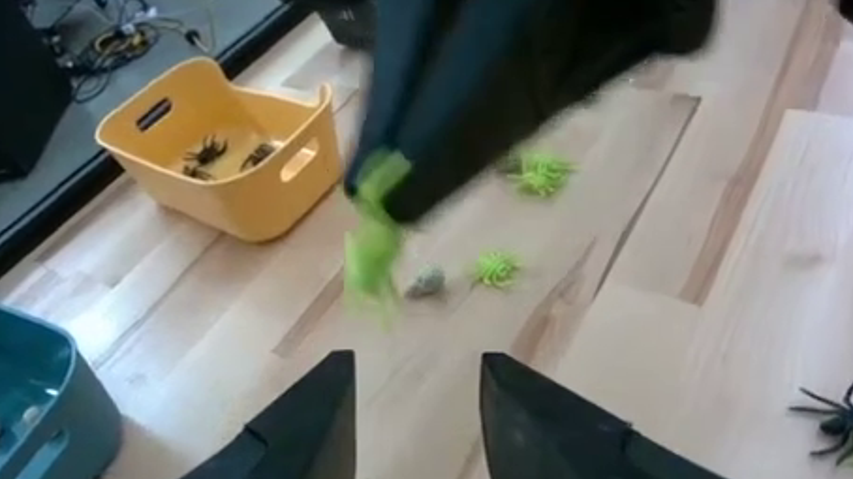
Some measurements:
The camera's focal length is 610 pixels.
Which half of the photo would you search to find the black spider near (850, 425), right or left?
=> Right.
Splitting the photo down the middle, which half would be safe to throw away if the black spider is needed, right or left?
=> Left.
